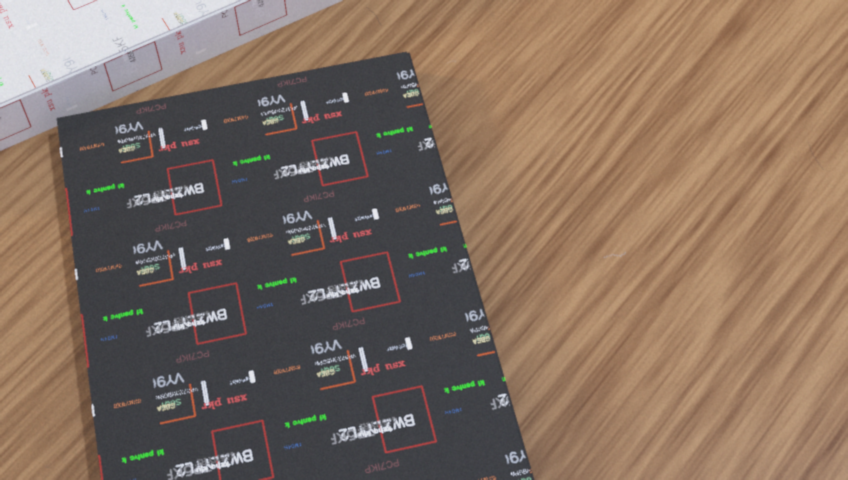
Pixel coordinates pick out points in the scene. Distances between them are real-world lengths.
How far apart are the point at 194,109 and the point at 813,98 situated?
0.24 m

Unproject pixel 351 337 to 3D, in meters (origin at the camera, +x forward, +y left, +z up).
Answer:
(0.503, 0.025, -0.033)

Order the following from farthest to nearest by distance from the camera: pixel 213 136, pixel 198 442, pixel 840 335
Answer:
1. pixel 213 136
2. pixel 840 335
3. pixel 198 442

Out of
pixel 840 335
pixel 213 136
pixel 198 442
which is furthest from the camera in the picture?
pixel 213 136

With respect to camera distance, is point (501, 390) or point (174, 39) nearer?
point (501, 390)

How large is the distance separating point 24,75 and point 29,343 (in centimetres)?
10.4

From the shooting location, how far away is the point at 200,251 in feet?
1.71

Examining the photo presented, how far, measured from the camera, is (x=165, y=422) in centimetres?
48.7

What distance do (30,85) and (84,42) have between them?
1.07 inches

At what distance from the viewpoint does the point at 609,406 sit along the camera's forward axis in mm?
501

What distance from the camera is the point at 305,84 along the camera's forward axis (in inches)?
22.08

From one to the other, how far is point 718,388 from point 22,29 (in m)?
0.29

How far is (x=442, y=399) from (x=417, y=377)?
0.01 m

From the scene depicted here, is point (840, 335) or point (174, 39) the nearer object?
point (840, 335)

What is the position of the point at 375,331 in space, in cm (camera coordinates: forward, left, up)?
(50.4, 1.7, -3.1)

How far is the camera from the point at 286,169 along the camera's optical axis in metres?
0.54

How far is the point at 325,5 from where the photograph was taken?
59.7cm

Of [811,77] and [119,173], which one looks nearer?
[119,173]

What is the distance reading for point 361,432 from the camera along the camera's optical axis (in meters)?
0.48

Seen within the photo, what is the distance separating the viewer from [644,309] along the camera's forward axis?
1.711 ft

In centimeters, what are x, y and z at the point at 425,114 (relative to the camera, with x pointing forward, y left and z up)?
(55.3, -0.1, 4.7)

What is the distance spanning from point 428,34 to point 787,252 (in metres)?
0.17

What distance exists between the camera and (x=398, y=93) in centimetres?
55.8
